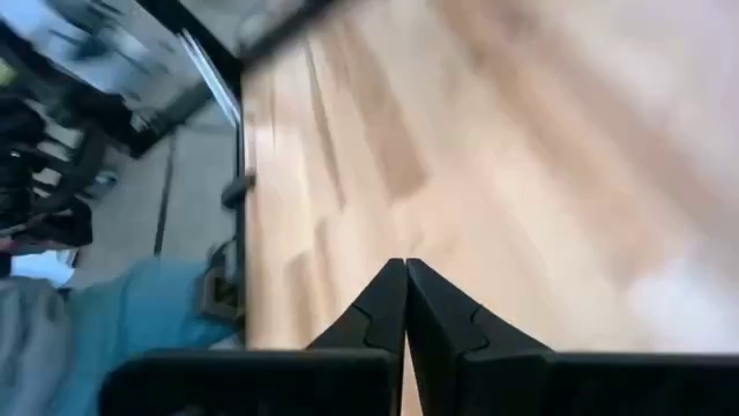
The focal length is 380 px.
- Less than 20 centimetres between the lens and the spot at <298, 270>? True or false?
- False.
- Quick check: how far is the spot at <298, 270> from the spot at <581, 218>? A rough figure will do.
- 26 centimetres.
- Tell me how far into the scene the spot at <368, 82> sits, measured from the camera. A rough figure will do.
- 47 centimetres.
- Find the depth of the spot at <343, 208>. A rough figure will do.
- 39 centimetres.
- I want to know how far the spot at <591, 333> is from the camera. A rough figure will do.
- 23 centimetres.
- Does the spot at <581, 218> or the spot at <223, 56> sit farther from the camera?
- The spot at <223, 56>.
